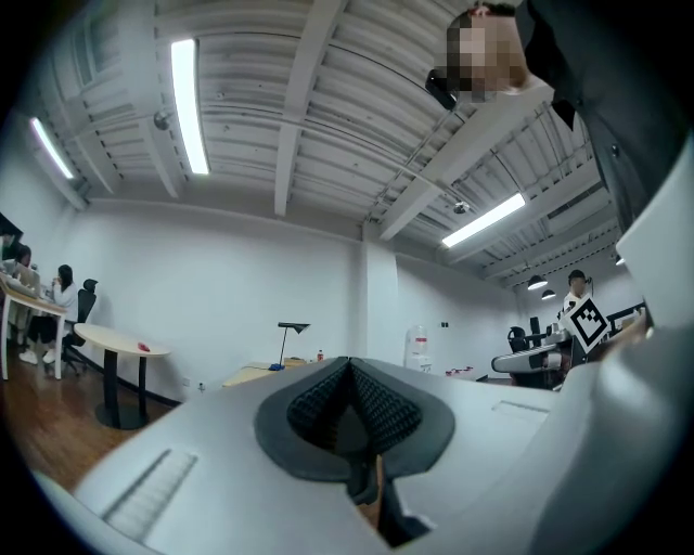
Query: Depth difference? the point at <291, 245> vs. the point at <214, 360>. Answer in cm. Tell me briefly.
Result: Just about 78 cm.
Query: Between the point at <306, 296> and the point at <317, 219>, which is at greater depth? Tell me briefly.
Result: The point at <317, 219> is more distant.
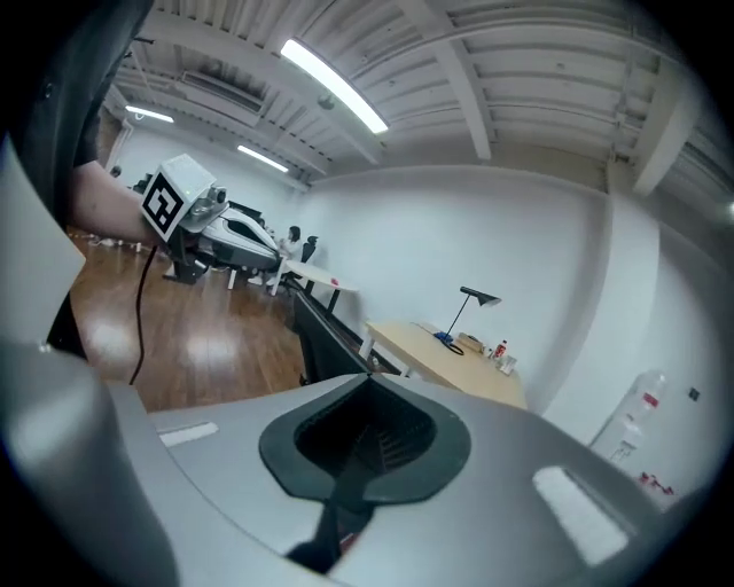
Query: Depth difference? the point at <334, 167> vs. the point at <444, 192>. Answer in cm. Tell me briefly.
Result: Just about 158 cm.
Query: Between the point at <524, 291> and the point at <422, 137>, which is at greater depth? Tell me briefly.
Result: The point at <422, 137> is more distant.
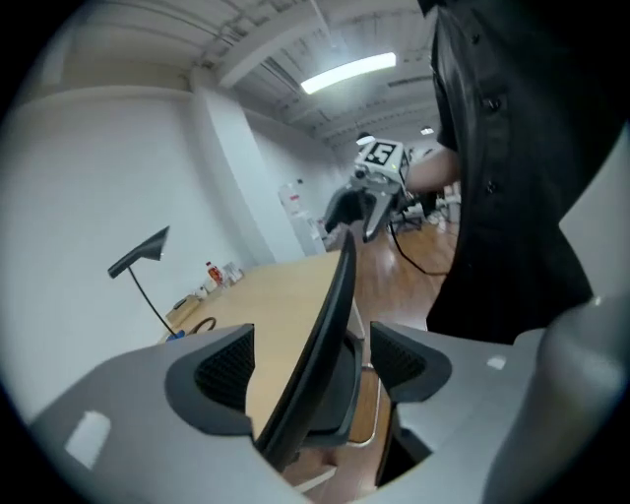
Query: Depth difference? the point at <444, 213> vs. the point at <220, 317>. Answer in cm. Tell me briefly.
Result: Just about 147 cm.
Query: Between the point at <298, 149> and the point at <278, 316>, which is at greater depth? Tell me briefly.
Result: The point at <298, 149> is more distant.
